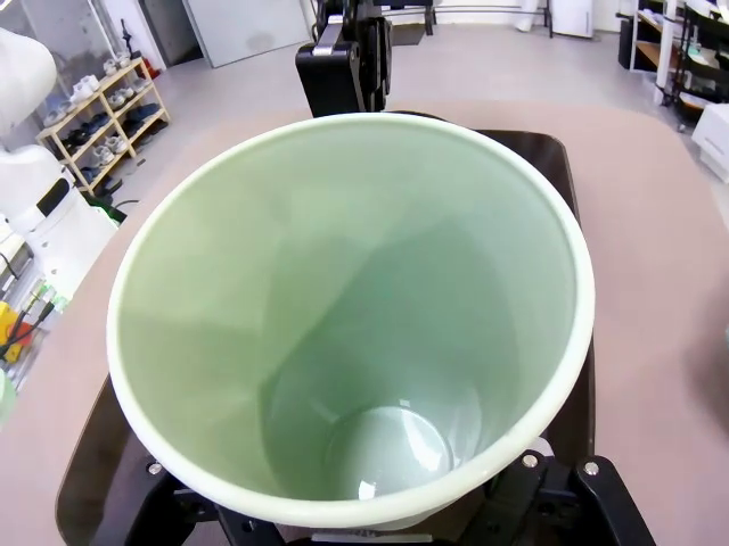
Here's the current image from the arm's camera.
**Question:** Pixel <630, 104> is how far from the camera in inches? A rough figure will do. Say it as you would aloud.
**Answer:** Seventy-four inches

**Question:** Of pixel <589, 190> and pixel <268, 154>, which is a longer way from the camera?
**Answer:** Pixel <589, 190>

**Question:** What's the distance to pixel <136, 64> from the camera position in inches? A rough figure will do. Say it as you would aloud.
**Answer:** Ninety-four inches

